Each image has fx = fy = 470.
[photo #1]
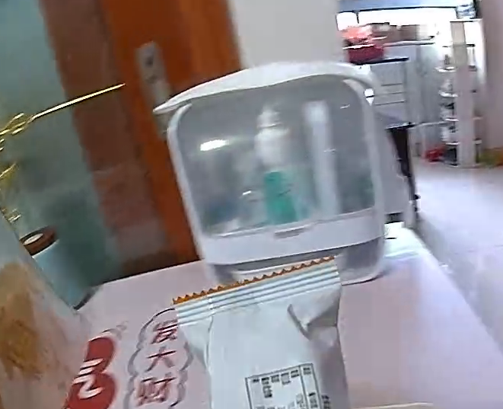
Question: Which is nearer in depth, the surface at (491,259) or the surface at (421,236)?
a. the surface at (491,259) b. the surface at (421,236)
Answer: a.

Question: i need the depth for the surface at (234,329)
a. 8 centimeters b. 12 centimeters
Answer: b.

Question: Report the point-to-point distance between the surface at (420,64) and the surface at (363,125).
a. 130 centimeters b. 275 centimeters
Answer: b.

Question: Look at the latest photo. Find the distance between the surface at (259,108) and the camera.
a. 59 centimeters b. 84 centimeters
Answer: a.

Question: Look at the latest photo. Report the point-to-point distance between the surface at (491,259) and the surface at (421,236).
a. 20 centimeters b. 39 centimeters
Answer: b.

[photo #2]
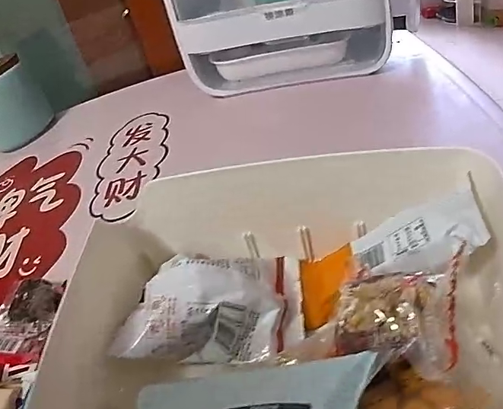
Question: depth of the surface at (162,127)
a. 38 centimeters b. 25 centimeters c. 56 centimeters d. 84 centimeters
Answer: c.

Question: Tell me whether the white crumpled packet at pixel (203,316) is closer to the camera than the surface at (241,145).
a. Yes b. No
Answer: a.

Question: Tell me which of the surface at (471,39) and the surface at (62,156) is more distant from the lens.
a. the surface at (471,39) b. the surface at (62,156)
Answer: a.

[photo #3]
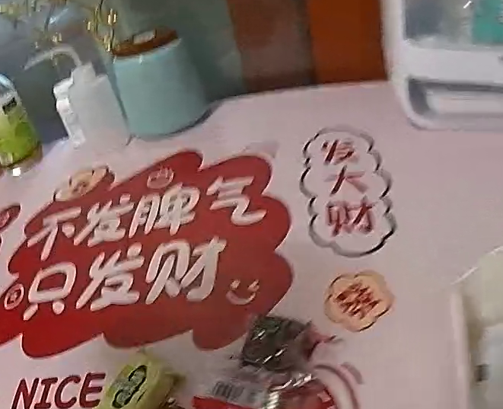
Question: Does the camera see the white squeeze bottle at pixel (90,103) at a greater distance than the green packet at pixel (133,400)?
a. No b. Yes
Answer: b.

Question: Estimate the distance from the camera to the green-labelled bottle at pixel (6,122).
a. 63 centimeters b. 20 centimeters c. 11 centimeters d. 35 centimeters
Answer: a.

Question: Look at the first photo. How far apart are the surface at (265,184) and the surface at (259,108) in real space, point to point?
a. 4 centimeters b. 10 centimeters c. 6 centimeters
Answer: b.

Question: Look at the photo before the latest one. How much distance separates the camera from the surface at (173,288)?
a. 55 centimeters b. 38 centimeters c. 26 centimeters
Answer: c.

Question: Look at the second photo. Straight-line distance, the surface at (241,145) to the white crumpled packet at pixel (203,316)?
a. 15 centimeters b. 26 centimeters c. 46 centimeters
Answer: b.

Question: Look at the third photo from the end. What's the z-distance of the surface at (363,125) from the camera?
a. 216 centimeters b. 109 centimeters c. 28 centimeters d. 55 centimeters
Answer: d.

